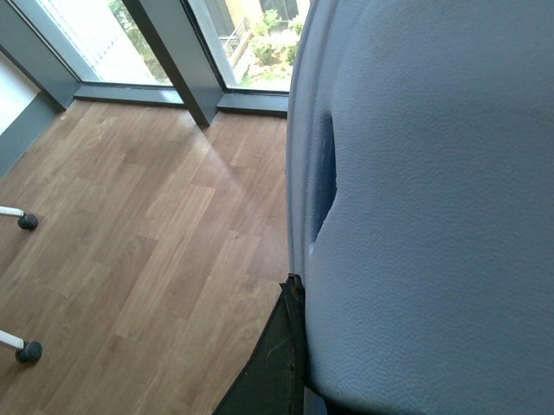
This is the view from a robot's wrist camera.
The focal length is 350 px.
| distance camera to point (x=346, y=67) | 0.074 m. |
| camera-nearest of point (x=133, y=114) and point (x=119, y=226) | Point (x=119, y=226). |
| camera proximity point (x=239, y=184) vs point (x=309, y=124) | Point (x=309, y=124). |
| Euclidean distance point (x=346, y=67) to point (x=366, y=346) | 0.057 m. |
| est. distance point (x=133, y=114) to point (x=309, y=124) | 1.565 m. |
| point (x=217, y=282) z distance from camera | 0.914 m. |
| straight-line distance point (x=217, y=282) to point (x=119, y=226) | 0.439 m. |
